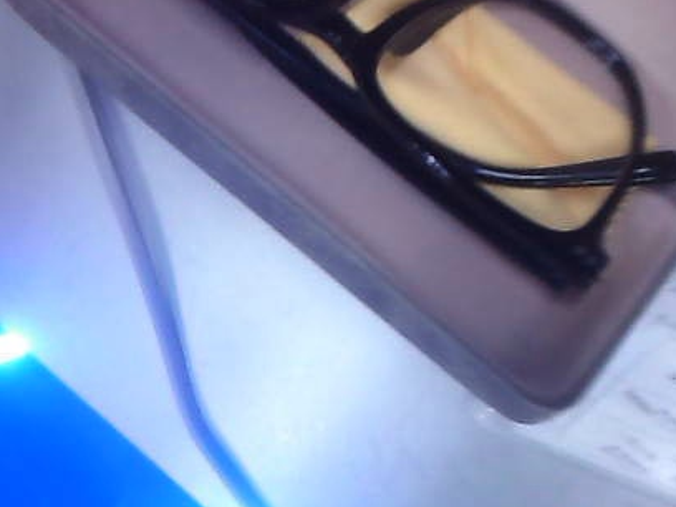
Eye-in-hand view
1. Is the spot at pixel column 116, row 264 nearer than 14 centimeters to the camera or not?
No
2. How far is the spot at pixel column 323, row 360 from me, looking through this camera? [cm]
22.4
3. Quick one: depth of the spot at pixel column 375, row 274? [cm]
15.7
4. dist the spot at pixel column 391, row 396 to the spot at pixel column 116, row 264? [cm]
9.6
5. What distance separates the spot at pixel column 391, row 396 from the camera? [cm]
21.9
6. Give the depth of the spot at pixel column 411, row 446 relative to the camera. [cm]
21.9
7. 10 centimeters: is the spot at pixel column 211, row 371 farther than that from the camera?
Yes
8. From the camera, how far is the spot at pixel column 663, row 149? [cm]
16.1
